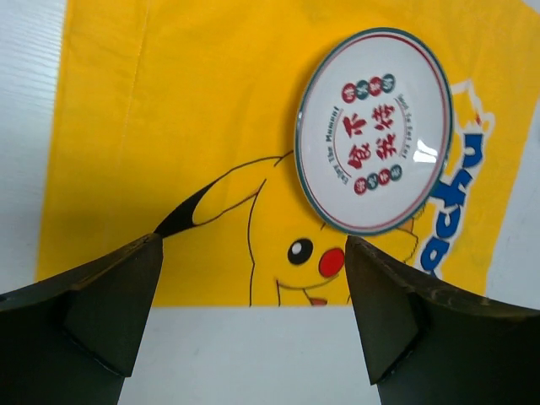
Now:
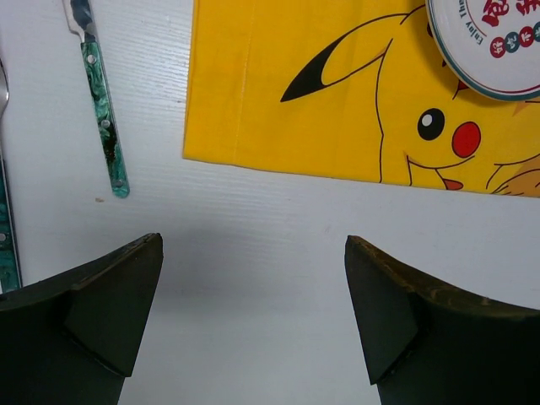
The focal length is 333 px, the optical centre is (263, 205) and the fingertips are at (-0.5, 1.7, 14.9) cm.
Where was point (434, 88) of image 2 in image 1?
[304, 220]
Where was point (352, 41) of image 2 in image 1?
[224, 184]
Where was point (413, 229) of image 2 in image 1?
[280, 342]
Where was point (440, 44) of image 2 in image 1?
[304, 186]
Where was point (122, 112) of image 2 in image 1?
out of view
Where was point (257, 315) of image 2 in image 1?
out of view
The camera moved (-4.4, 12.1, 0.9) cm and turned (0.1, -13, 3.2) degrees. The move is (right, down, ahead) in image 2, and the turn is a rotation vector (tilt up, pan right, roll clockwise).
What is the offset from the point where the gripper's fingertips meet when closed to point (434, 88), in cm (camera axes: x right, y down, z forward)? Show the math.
Same point in image 1: (304, 220)
Lens distortion: small
With the camera's turn undone = (304, 220) rotated by (-0.1, 13, -3.2) degrees = (385, 217)
Shift in y = 217 - 88 = 129 px
Pixels from centre = 217 - 205 = 12 px
Depth = (focal length * move down - pixels from centre * move ahead) / shift = (333 * 12.1 - 12 * 0.9) / 129 = (4029.3 - 10.8) / 129 = 4018.5 / 129 = 31.2 cm
Right of the camera ~ 16.2 cm
Down from the camera ~ -11.2 cm
From the fingertips = (right, down, depth) - fingertips = (16.2, -11.2, 31.2) - (-0.5, 1.7, 14.9) = (16.7, -12.9, 16.3) cm
Between the fingers? no
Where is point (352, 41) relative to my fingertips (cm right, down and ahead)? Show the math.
Same point in image 1: (224, 184)
Lens distortion: small
With the camera's turn undone = (224, 184) rotated by (-0.1, 13, -3.2) degrees = (299, 185)
Shift in y = 185 - 41 = 144 px
Pixels from centre = 185 - 205 = -20 px
Depth = (focal length * move down - pixels from centre * move ahead) / shift = (333 * 12.1 - (-20) * 0.9) / 144 = (4029.3 - (-18)) / 144 = 4047.3 / 144 = 28.1 cm
Right of the camera ~ 7.6 cm
Down from the camera ~ -14.0 cm
From the fingertips = (right, down, depth) - fingertips = (7.6, -14.0, 28.1) - (-0.5, 1.7, 14.9) = (8.1, -15.7, 13.2) cm
Between the fingers? no
